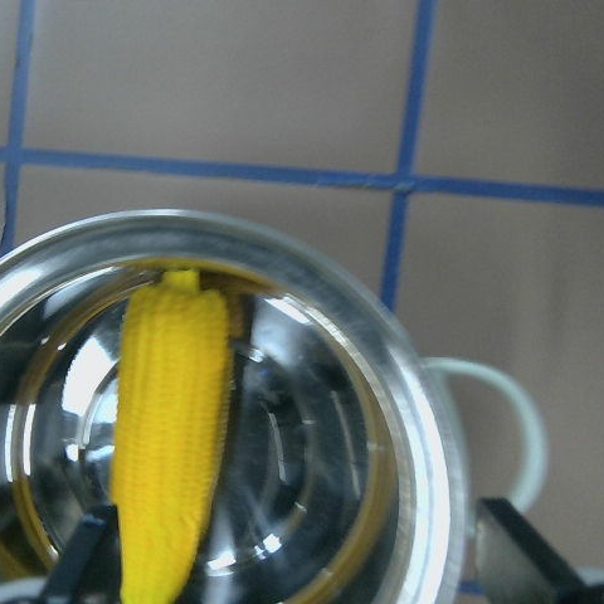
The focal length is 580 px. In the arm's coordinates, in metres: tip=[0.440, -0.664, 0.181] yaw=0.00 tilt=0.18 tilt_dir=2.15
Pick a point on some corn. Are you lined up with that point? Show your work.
Corn: at (174, 357)
Where the gripper would land: (304, 425)
Offset right in the image ≈ -0.058 m
Offset up in the image ≈ 0.038 m
Image right, in the arm's axes = (cos(yaw), sin(yaw)) = (cos(0.00), sin(0.00)) = (1.000, 0.000)
Image up, in the arm's axes = (-sin(yaw), cos(yaw)) = (0.000, 1.000)
Move = offset right * image right + offset up * image up = -0.058 * (1.000, 0.000) + 0.038 * (0.000, 1.000) = (-0.058, 0.038) m
New position = tip + move = (0.440, -0.664) + (-0.058, 0.038) = (0.382, -0.626) m
Length of the move = sqrt((-0.058)^2 + 0.038^2) = 0.069 m
Lined up (within 0.02 m)? 0.069 >= 0.02, so no
